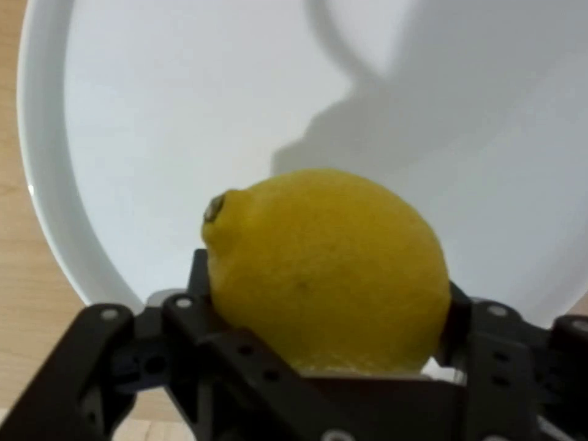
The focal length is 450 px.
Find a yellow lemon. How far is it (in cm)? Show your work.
Location: (324, 245)
Edges: (208, 271), (446, 271)
Size in the image = 446 - 208 = 238 px
Real size ≈ 6.6 cm
Depth = focal length · real size / size in the image = 450 · 6.6 / 238 = 12.5 cm
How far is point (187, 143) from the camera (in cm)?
17.7
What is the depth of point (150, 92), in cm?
16.8
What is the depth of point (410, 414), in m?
0.09
